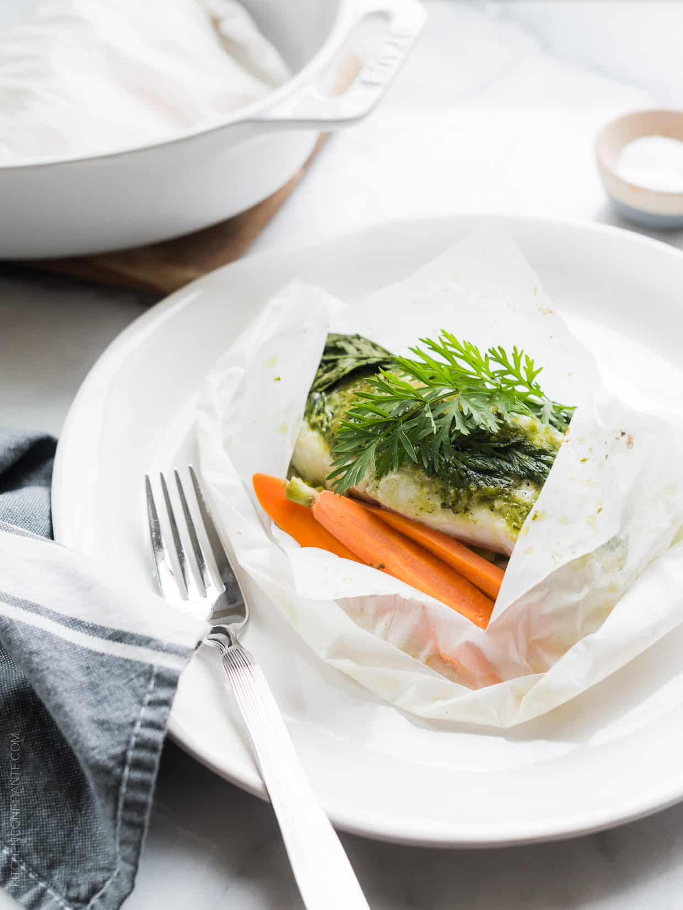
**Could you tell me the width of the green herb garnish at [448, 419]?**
5.7 cm

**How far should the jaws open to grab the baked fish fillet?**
5.1 cm

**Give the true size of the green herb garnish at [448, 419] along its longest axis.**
8.9 cm

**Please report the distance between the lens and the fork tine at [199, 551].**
46.8 cm

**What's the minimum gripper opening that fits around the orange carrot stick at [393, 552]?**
1.5 cm

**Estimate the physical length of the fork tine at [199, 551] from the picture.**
4.9 cm

